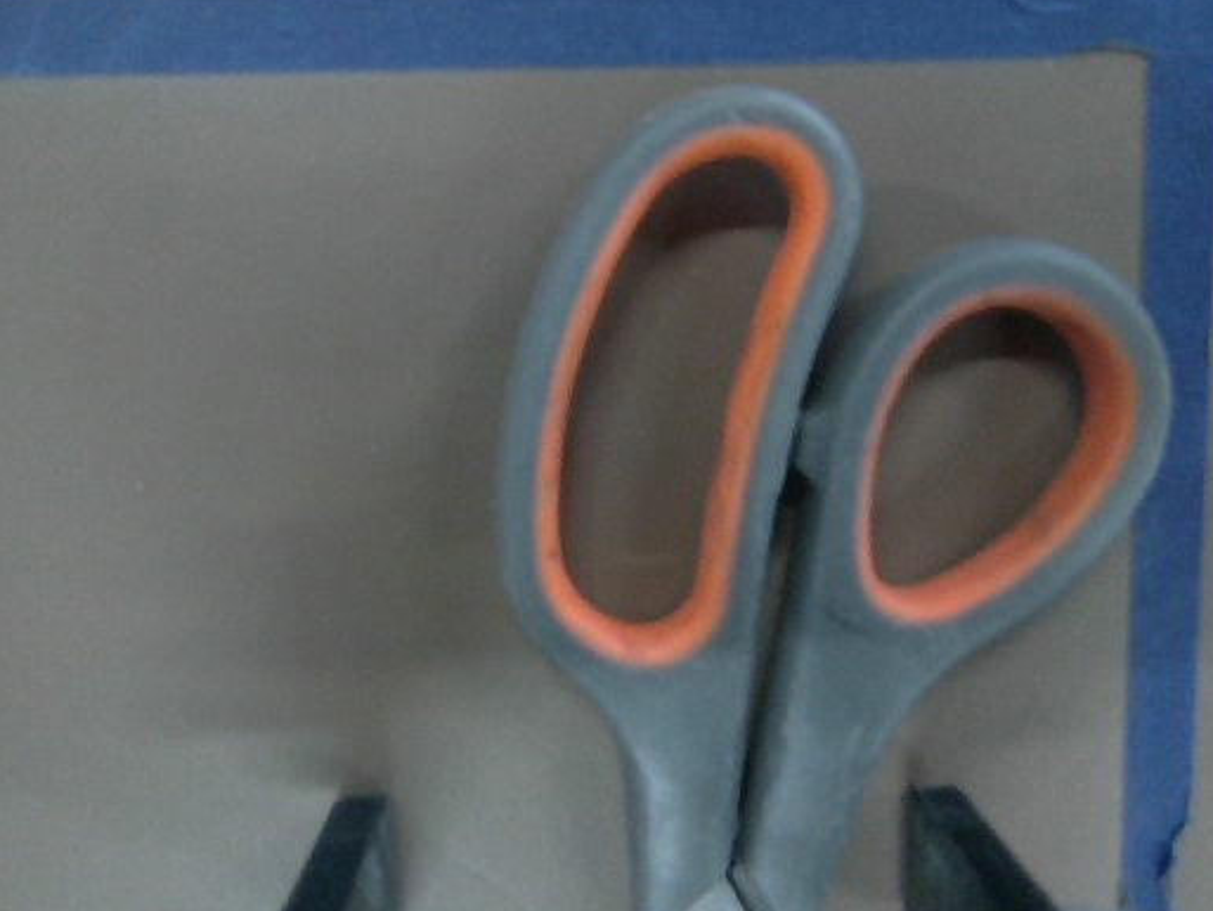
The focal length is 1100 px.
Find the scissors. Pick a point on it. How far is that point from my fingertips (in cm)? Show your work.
Where the fingertips would meet: at (646, 841), depth ≈ 16.0 cm
Scissors: at (746, 767), depth ≈ 14.1 cm
Forward = object depth - fingertip depth = 14.1 - 16.0 = -1.9 cm
Right of the fingertips ≈ 1.1 cm
Down from the fingertips ≈ -1.6 cm
Distance = √(forward² + right² + down²) = √((-1.9)² + 1.1² + (-1.6)²) = 2.7 cm
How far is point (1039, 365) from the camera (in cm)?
14.1
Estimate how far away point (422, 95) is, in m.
0.134
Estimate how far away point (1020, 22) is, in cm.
13.6
